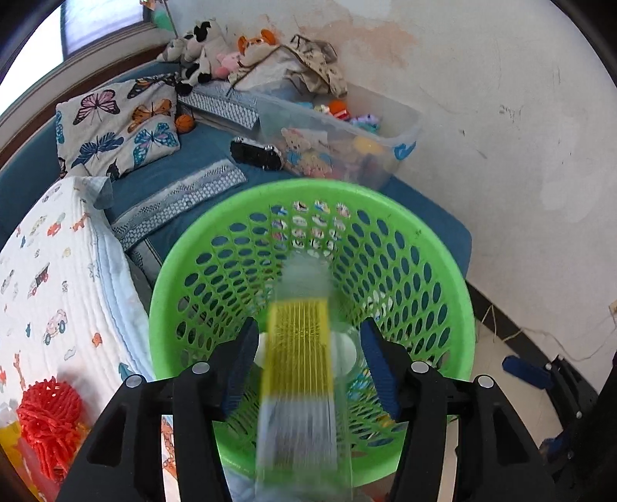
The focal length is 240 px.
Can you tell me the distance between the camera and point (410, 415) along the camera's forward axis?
0.061 m

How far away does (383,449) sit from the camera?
0.125m

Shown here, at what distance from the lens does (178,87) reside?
731mm

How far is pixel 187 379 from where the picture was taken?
0.220 feet

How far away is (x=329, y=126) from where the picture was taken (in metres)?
0.470

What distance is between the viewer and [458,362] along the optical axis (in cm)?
15.5

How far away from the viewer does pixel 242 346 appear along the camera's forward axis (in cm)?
9.3

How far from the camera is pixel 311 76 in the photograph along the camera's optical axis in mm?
588

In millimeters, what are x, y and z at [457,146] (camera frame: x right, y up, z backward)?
(445, 343, -538)

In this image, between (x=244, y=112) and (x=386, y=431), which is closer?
(x=386, y=431)

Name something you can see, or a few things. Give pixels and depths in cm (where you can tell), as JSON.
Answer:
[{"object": "green basket", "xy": [309, 189], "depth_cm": 23.2}, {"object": "clear bottle", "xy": [299, 406]}, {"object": "quilt", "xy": [58, 270]}]

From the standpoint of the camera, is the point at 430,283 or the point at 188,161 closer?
the point at 430,283

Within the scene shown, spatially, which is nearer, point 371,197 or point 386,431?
point 386,431

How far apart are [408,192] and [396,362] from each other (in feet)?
2.443

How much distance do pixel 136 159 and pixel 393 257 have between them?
3.007 ft

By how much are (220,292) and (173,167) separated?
2.264 ft

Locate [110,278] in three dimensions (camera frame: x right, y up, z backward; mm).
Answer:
(-183, -14, -164)

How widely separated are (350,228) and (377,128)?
547 millimetres
